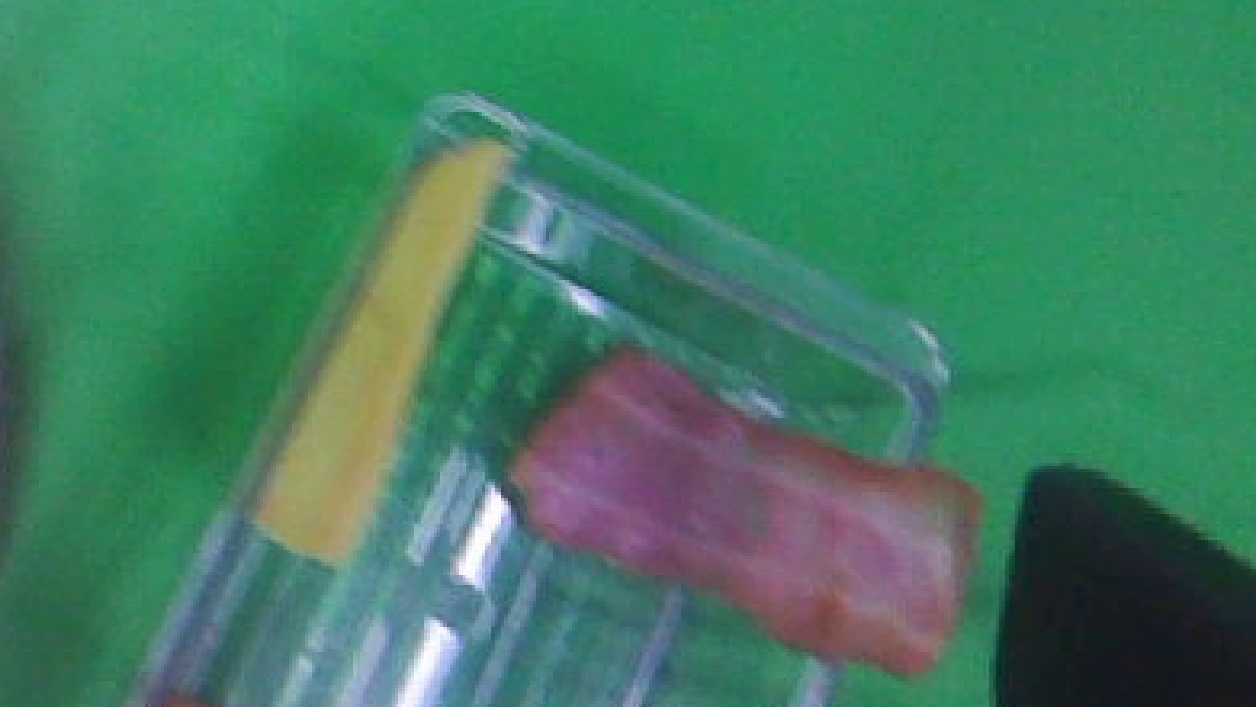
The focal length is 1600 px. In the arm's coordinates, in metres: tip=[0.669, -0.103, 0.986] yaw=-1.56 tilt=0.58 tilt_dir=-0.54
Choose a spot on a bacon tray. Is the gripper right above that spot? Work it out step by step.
Bacon tray: pixel (682, 281)
Going straight down, the gripper lands at: (37, 429)
Offset right in the image ≈ 0.140 m
Offset up in the image ≈ 0.032 m
Image right, in the arm's axes = (cos(yaw), sin(yaw)) = (cos(-1.56), sin(-1.56)) = (0.011, -1.000)
Image up, in the arm's axes = (-sin(yaw), cos(yaw)) = (1.000, 0.011)
Move = offset right · image right + offset up · image up = 0.140 · (0.011, -1.000) + 0.032 · (1.000, 0.011) = (0.034, -0.140) m
Target = tip + move = (0.669, -0.103) + (0.034, -0.140) = (0.703, -0.243) m
Distance to move = √(0.034² + (-0.140)²) = 0.144 m
Lined up (within 0.02 m)? 0.144 ≥ 0.02, so no
